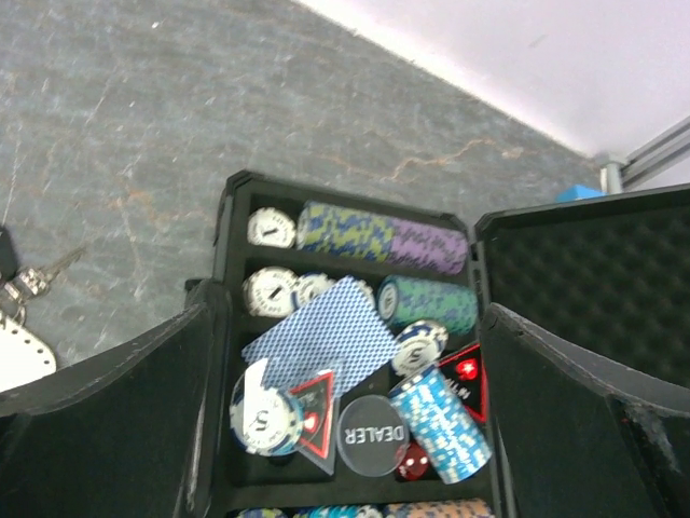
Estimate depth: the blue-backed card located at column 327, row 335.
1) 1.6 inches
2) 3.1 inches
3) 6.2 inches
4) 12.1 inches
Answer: 4) 12.1 inches
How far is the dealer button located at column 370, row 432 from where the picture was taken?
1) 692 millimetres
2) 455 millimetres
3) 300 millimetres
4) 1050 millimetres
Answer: 3) 300 millimetres
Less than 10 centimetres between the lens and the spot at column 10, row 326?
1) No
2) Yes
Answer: 1) No
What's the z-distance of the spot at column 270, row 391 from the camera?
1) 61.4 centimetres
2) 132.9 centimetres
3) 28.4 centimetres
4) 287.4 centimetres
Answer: 3) 28.4 centimetres
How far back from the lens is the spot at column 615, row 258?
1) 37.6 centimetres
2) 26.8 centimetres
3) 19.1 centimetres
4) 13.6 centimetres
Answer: 1) 37.6 centimetres
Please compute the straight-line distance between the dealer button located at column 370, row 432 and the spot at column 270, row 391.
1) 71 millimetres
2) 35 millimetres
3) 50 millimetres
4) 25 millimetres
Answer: 1) 71 millimetres
